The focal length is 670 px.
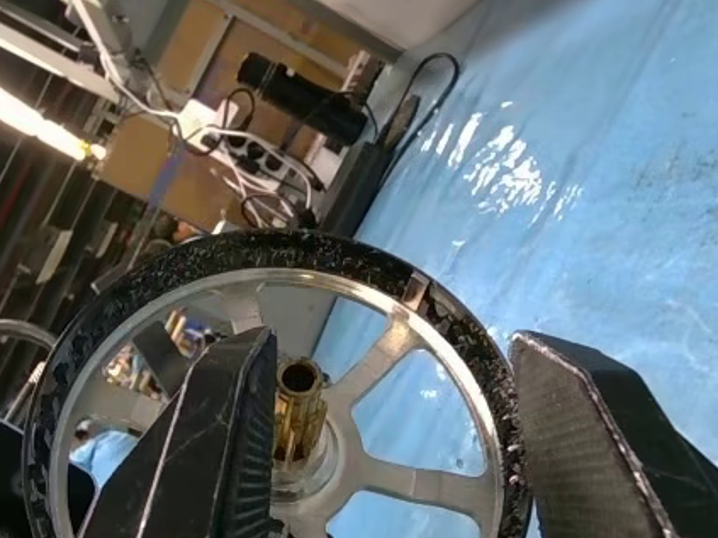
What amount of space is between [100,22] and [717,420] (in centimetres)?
71.9

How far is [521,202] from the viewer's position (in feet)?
1.662

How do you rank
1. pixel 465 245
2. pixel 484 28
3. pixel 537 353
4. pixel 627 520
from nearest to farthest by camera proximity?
1. pixel 627 520
2. pixel 537 353
3. pixel 465 245
4. pixel 484 28

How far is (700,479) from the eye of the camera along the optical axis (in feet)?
0.227

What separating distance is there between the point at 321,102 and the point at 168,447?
1168mm

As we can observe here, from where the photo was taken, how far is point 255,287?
4.47 inches

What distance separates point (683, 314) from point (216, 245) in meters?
0.248

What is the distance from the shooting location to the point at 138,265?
0.113 meters

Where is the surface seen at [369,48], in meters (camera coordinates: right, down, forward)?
(0.019, -0.435, 1.333)

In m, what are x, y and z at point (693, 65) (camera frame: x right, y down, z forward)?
(0.191, -0.116, 0.394)

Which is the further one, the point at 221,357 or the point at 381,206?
the point at 381,206

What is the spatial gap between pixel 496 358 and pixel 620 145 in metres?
0.347

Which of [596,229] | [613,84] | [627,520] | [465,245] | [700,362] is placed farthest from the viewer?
[465,245]

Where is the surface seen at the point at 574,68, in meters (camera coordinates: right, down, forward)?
(0.172, -0.161, 0.549)

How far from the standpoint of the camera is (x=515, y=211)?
0.511 meters

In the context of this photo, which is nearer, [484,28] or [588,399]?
[588,399]

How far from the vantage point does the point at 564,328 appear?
0.370 m

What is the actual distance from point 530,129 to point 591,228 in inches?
7.56

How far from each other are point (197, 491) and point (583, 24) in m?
0.603

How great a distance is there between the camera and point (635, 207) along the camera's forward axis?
37.1 cm

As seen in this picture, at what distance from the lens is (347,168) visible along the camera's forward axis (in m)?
0.976

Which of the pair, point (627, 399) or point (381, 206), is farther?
point (381, 206)

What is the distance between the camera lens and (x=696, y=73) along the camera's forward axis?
1.263 feet
